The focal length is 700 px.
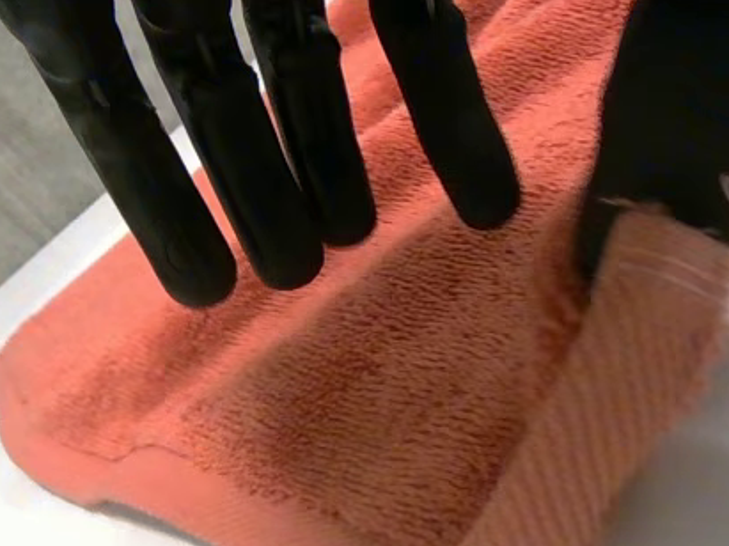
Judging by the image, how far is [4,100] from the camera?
57.1 centimetres

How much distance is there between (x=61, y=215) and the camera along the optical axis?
23.58 inches

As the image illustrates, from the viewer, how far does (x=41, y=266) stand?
1.717 ft

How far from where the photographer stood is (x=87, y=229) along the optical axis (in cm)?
52.4

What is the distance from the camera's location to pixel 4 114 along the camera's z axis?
1.874 ft

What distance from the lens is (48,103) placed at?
590 millimetres

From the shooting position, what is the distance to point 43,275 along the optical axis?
49.3 cm
